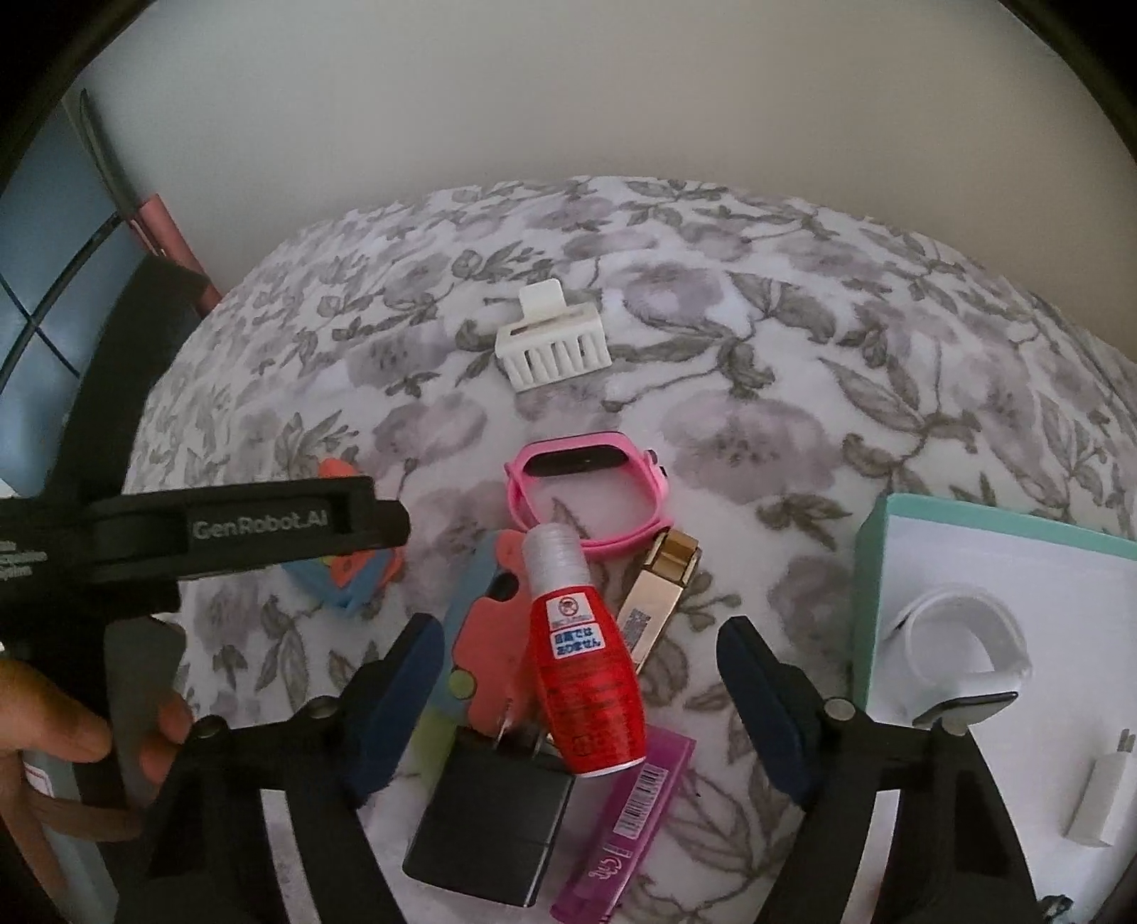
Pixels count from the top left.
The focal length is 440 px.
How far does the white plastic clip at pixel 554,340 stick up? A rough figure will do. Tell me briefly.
I'd say 3 cm.
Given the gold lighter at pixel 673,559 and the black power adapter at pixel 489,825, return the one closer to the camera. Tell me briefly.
The black power adapter is in front.
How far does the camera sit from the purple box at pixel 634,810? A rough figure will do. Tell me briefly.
It's about 11 cm away.
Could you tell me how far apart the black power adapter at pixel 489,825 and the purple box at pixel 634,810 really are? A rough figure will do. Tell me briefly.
Approximately 5 cm.
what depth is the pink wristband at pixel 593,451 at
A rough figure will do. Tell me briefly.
I'd estimate 17 cm.
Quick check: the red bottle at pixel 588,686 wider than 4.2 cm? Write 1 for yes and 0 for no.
0
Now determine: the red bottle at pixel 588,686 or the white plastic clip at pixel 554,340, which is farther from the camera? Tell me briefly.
The white plastic clip lies farther out.
